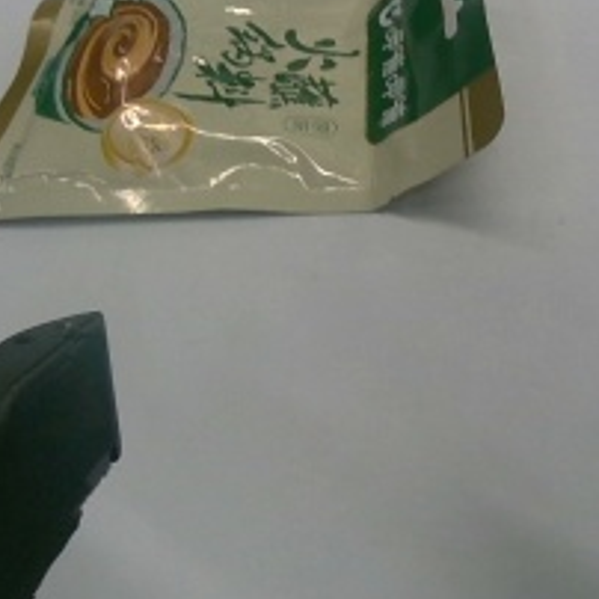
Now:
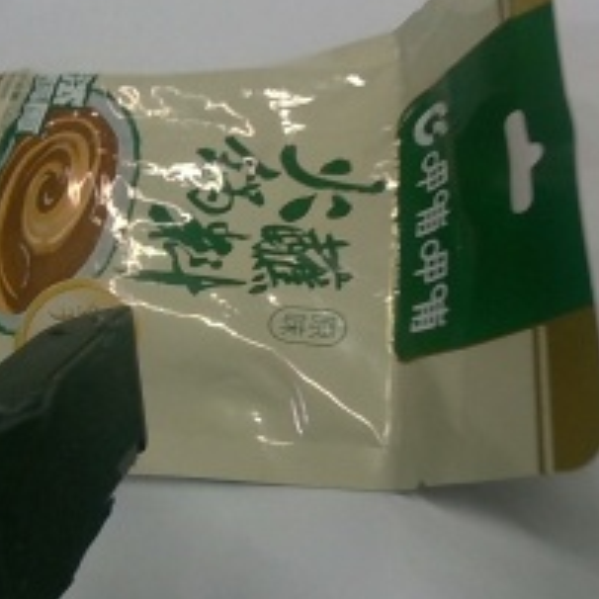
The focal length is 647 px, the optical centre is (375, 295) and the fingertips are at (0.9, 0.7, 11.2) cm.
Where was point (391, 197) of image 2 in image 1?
[364, 57]
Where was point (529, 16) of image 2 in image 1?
out of view
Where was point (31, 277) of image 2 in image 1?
[111, 97]
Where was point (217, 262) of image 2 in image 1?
[245, 91]
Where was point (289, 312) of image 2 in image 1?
[296, 119]
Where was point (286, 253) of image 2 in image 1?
[292, 87]
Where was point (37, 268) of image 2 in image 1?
[115, 91]
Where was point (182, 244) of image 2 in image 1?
[219, 82]
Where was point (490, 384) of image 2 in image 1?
[433, 132]
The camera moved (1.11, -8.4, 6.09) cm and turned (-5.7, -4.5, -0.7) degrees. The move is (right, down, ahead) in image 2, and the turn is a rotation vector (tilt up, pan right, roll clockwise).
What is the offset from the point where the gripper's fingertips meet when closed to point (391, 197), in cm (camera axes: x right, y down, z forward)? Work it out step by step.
Same point in image 1: (364, 57)
Lens distortion: small
With the camera's turn undone = (364, 57) rotated by (5.7, 4.5, 0.7) degrees = (419, -20)
Shift in y = -20 - 197 = -217 px
Pixels from centre = -20 - 295 = -315 px
Depth = (focal length * move down - pixels from centre * move ahead) / shift = (647 * (-8.4) - (-315) * 6.09) / (-217) = (-5434.8 - (-1918.35)) / (-217) = -3516.45 / (-217) = 16.2 cm
Right of the camera = (x - centre x) * depth / focal length = (391 - 375) * 16.2 / 647 = 0.4 cm
Down from the camera = (y - centre y) * depth / focal length = (197 - 295) * 16.2 / 647 = -2.5 cm
From the fingertips = (right, down, depth) - fingertips = (0.4, -2.5, 16.2) - (0.9, 0.7, 11.2) = (-0.5, -3.2, 5.0) cm
If I closed now, would that point be between the fingertips? no
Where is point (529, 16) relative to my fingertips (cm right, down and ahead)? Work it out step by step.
Same point in image 1: out of view, so can't triangulate
Estimated depth ≈ 14.3 cm
Right of the camera = (x - centre x) * depth / focal length = (529 - 375) * 14.3 / 647 = 3.4 cm
Down from the camera = (y - centre y) * depth / focal length = (16 - 295) * 14.3 / 647 = -6.2 cm
From the fingertips = (right, down, depth) - fingertips = (3.4, -6.2, 14.3) - (0.9, 0.7, 11.2) = (2.5, -6.9, 3.1) cm
If I closed now, would that point be between the fingertips? no
